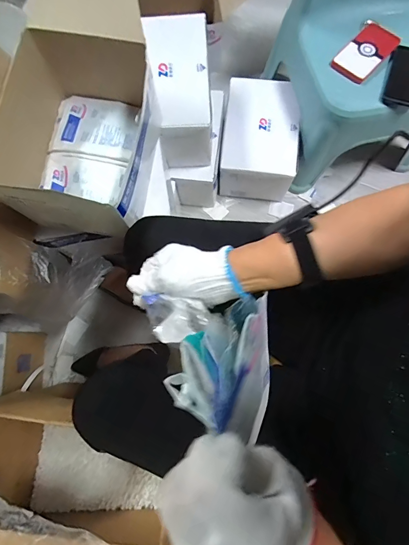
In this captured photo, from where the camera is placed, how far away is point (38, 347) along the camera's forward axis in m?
0.911

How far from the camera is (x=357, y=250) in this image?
0.345m

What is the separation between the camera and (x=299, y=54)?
0.889 metres

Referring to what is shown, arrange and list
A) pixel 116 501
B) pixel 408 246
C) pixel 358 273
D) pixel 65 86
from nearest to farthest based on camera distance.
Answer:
pixel 408 246
pixel 358 273
pixel 65 86
pixel 116 501

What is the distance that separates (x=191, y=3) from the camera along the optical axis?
3.186 ft

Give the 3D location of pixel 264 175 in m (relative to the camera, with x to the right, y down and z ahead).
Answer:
(0.158, -0.253, 0.882)

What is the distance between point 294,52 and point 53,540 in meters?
1.142

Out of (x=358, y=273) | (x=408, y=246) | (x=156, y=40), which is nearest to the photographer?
(x=408, y=246)

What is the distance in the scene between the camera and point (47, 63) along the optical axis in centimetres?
58.8

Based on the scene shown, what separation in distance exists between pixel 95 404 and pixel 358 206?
1.367ft

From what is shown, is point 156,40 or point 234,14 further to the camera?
point 234,14

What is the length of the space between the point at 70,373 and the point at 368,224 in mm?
887

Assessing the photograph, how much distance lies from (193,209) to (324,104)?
0.455 m

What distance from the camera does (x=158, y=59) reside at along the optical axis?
71.4cm

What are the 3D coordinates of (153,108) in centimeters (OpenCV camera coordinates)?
(-10.1, -32.1, 65.7)

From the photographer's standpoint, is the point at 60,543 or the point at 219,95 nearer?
the point at 60,543

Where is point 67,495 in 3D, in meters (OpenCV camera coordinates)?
(-0.321, 0.523, 0.811)

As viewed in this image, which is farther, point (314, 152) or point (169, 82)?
point (314, 152)

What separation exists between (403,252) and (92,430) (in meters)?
0.443

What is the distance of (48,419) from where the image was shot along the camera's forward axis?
0.594 metres

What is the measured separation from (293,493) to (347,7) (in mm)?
997

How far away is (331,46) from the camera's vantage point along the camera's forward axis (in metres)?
0.873

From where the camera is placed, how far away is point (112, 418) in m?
0.471
